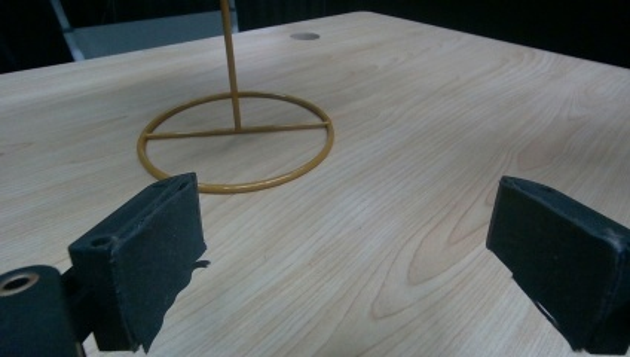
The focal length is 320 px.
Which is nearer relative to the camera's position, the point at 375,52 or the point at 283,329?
the point at 283,329

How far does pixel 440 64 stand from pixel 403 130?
8.17 inches

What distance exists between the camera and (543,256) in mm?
74

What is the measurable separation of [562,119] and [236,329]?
0.35m

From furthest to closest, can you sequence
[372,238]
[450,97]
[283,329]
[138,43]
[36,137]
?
[138,43]
[450,97]
[36,137]
[372,238]
[283,329]

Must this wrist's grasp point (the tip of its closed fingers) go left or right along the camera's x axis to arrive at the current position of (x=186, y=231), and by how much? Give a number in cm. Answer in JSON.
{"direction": "left", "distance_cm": 4.2}

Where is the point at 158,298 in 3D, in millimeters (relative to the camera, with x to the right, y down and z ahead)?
(-34, 26, 70)

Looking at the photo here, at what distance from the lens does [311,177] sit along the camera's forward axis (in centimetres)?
23.2

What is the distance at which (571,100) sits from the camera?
355mm

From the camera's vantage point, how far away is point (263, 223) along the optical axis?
0.20 metres

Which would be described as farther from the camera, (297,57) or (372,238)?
(297,57)

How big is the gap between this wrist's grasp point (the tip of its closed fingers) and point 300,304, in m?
0.07

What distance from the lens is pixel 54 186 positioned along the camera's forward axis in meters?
0.22

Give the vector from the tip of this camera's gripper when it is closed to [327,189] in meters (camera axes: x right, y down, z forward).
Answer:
(-0.001, 0.000, 0.108)

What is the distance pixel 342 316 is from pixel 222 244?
0.08 m

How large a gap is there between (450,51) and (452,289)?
437 mm

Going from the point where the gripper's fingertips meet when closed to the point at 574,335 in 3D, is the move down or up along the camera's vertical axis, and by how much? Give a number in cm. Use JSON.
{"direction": "down", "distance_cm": 2.5}

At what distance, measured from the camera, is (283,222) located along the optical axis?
0.20 m

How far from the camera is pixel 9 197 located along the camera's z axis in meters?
0.21

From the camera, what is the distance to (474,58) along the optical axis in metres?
0.46

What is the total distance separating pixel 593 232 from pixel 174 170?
0.763 feet

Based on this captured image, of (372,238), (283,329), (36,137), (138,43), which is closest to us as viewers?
(283,329)

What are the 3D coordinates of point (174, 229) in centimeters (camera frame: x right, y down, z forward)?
(-3.3, 1.2, 7.7)

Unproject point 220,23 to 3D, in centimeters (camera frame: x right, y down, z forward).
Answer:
(-50.2, -82.7, 170.4)

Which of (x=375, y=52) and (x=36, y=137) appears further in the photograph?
(x=375, y=52)

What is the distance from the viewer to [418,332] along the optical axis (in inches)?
5.62

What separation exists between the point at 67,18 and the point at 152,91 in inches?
54.55
